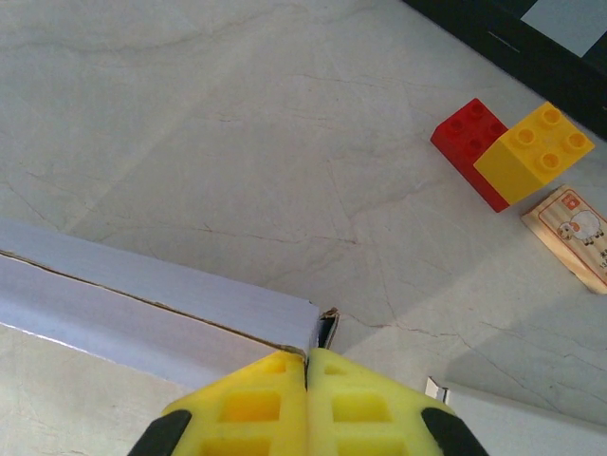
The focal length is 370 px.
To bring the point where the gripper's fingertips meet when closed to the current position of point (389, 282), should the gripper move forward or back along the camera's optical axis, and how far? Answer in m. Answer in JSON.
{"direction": "forward", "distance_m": 0.139}

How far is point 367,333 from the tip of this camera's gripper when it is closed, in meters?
0.144

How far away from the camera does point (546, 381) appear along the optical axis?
211mm

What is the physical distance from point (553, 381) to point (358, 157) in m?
0.176

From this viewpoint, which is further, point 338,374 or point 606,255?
point 606,255

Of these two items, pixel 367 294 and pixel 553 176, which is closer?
pixel 553 176

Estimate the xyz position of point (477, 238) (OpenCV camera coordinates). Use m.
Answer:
(0.111, 0.006, 0.231)

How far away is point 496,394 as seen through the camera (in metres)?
0.213

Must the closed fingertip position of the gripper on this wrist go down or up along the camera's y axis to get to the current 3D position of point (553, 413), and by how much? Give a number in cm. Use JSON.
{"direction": "down", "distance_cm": 6.1}

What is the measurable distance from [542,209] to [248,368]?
20.8cm

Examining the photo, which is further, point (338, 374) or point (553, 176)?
point (553, 176)

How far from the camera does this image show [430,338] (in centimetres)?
22.3

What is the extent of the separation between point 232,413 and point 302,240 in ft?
0.575

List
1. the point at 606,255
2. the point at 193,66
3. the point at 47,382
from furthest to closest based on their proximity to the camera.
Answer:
1. the point at 193,66
2. the point at 47,382
3. the point at 606,255

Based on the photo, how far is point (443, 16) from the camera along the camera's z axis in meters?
0.249

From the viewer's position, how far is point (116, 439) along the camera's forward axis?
0.765 ft

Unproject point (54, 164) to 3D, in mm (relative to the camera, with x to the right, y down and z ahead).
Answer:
(-184, -48, 277)

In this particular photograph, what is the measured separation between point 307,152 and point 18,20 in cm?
27.4

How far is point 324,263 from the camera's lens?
0.784 ft

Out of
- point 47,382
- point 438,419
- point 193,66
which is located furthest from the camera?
point 193,66

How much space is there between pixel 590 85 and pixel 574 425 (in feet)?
0.601

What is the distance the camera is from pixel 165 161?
0.874 ft

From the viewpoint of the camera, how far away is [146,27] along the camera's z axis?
0.291 metres

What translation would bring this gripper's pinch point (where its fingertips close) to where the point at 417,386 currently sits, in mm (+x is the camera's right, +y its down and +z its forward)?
(68, 57, 125)

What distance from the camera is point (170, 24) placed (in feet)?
0.949

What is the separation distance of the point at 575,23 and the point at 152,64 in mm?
278

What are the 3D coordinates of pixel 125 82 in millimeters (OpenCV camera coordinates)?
(-133, -113, 284)
